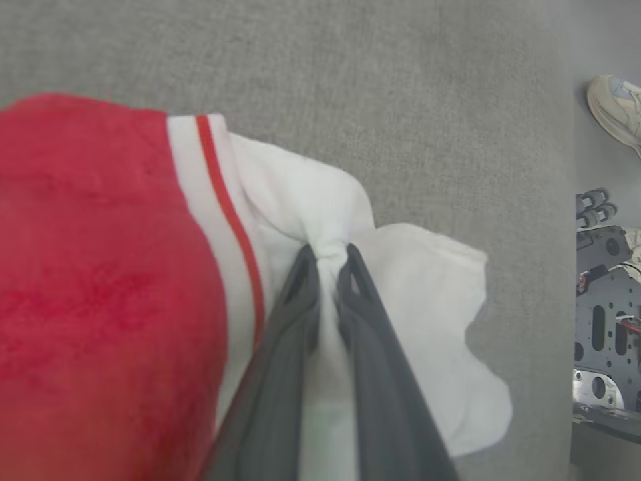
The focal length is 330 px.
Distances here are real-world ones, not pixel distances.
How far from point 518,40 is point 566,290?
0.15 meters

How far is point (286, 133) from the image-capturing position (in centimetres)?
13.2

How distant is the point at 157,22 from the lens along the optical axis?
12.8 centimetres

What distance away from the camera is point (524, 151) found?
0.17 meters

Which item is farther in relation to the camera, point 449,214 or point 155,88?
point 449,214

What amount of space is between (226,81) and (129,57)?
36 mm

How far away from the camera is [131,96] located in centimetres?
12.0

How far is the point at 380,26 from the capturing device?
15.6cm

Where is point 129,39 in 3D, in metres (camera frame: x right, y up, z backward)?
(-0.074, 0.077, -0.124)

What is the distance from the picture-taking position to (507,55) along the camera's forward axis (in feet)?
0.59

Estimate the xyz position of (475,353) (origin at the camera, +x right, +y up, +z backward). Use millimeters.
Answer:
(68, -50, -140)

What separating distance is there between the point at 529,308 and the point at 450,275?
0.06m

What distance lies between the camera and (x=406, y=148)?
0.15 metres

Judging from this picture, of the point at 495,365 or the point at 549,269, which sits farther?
the point at 549,269

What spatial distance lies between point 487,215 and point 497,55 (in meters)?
0.10

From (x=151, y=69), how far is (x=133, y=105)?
20 millimetres

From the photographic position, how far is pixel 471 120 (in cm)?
16.1

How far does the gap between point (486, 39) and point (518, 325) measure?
160mm

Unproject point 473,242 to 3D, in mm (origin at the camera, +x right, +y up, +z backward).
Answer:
(72, -1, -149)

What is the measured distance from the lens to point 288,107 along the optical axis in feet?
0.44
